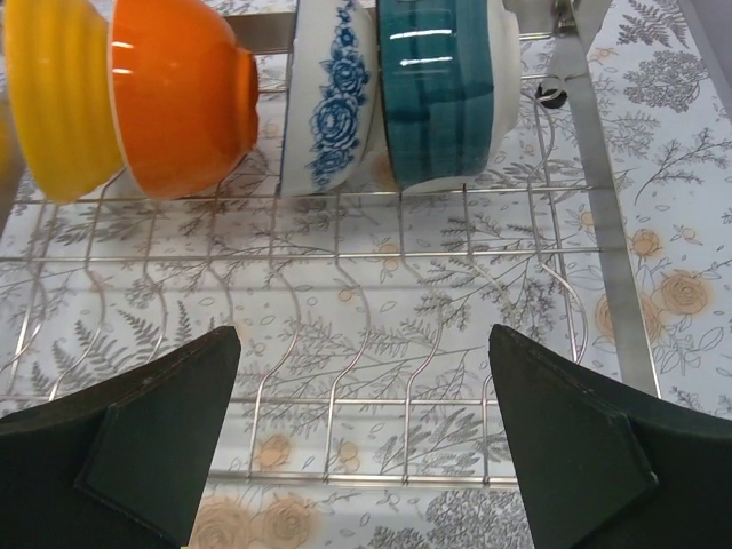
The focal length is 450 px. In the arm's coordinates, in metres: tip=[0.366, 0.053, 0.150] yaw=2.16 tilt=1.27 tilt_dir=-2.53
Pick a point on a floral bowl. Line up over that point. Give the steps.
Floral bowl: pixel (332, 96)
Spot straight below the gripper: (383, 396)
Error right in the image: about -0.015 m
Error up in the image: about 0.114 m
Image right, in the arm's axes = (cos(yaw), sin(yaw)) = (cos(2.16), sin(2.16)) = (-0.556, 0.831)
Image up, in the arm's axes = (-sin(yaw), cos(yaw)) = (-0.831, -0.556)
Move = error right * image right + error up * image up = -0.015 * (-0.556, 0.831) + 0.114 * (-0.831, -0.556) = (-0.086, -0.076) m
Target = tip + move = (0.366, 0.053) + (-0.086, -0.076) = (0.280, -0.023) m
Length of the move = sqrt((-0.086)^2 + (-0.076)^2) = 0.115 m
Lined up before the move (within 0.02 m)? 0.115 >= 0.02, so no
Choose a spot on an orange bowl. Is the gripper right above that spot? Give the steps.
Orange bowl: pixel (184, 86)
Spot straight below the gripper: (383, 396)
Error right in the image: about -0.087 m
Error up in the image: about 0.125 m
Image right, in the arm's axes = (cos(yaw), sin(yaw)) = (cos(2.16), sin(2.16)) = (-0.556, 0.831)
Image up, in the arm's axes = (-sin(yaw), cos(yaw)) = (-0.831, -0.556)
Move = error right * image right + error up * image up = -0.087 * (-0.556, 0.831) + 0.125 * (-0.831, -0.556) = (-0.056, -0.142) m
Target = tip + move = (0.366, 0.053) + (-0.056, -0.142) = (0.310, -0.089) m
Length of the move = sqrt((-0.056)^2 + (-0.142)^2) = 0.153 m
Lined up (within 0.02 m)? 0.153 >= 0.02, so no
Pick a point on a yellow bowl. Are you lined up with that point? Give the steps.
Yellow bowl: pixel (54, 45)
Spot straight below the gripper: (383, 396)
Error right in the image: about -0.145 m
Error up in the image: about 0.140 m
Image right, in the arm's axes = (cos(yaw), sin(yaw)) = (cos(2.16), sin(2.16)) = (-0.556, 0.831)
Image up, in the arm's axes = (-sin(yaw), cos(yaw)) = (-0.831, -0.556)
Move = error right * image right + error up * image up = -0.145 * (-0.556, 0.831) + 0.140 * (-0.831, -0.556) = (-0.036, -0.198) m
Target = tip + move = (0.366, 0.053) + (-0.036, -0.198) = (0.330, -0.145) m
Length of the move = sqrt((-0.036)^2 + (-0.198)^2) = 0.201 m
Lined up (within 0.02 m)? 0.201 >= 0.02, so no
